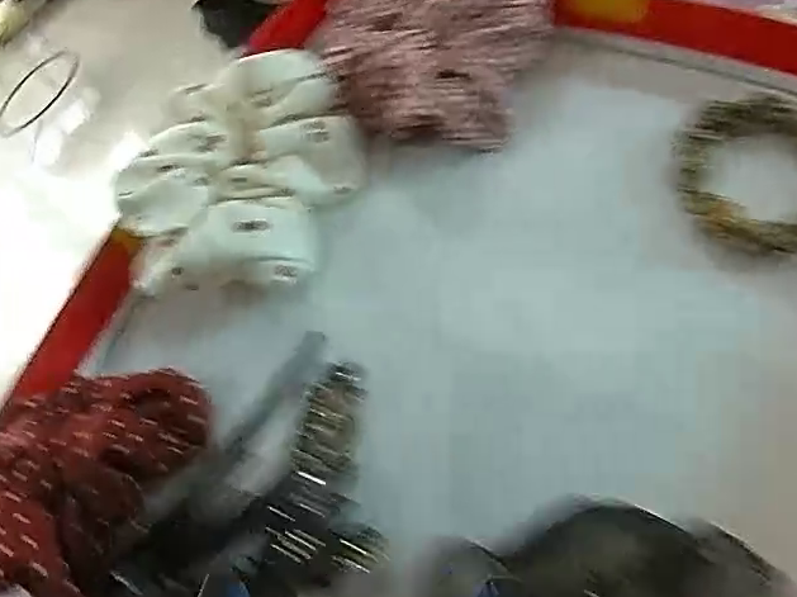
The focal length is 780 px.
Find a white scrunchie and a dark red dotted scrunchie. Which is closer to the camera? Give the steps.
White scrunchie: pixel (232, 190), depth ≈ 25.3 cm
Dark red dotted scrunchie: pixel (67, 469), depth ≈ 21.7 cm
Comparison: 21.7 < 25.3
Closer to the camera: dark red dotted scrunchie
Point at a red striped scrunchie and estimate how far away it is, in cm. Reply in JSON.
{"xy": [435, 57], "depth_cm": 23.6}
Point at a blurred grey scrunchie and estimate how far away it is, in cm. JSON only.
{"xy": [637, 596], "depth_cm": 13.2}
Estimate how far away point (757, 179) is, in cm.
20.8
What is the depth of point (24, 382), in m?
0.261
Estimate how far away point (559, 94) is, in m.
0.249
